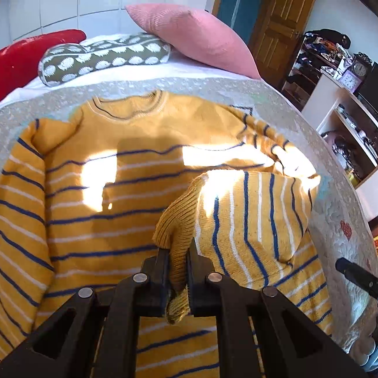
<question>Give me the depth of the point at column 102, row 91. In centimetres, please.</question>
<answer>The point at column 102, row 91 sits about 31 centimetres away.</answer>
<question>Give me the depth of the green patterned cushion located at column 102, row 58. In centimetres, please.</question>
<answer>I'd say 35 centimetres.</answer>
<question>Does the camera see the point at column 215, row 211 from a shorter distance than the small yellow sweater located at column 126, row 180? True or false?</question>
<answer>True</answer>
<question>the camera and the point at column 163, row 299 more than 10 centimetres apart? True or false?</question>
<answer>False</answer>
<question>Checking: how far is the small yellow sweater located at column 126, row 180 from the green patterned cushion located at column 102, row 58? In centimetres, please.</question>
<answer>Straight line: 42 centimetres.</answer>
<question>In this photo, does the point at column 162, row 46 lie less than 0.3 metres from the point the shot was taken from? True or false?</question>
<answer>False</answer>
